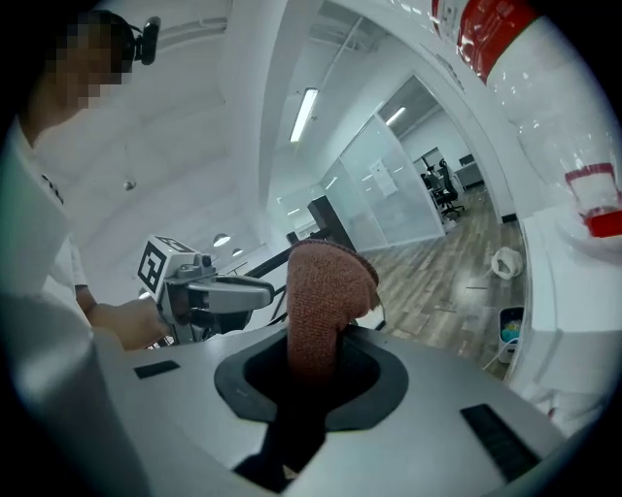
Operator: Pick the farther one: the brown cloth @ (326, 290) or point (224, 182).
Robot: point (224, 182)
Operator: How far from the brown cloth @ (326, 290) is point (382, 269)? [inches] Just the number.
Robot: 101.2
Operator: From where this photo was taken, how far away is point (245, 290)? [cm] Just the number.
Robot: 15.4
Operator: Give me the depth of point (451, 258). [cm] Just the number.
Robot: 138.3
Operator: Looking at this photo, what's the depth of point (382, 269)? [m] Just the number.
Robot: 2.356
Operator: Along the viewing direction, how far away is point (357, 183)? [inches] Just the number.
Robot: 116.4
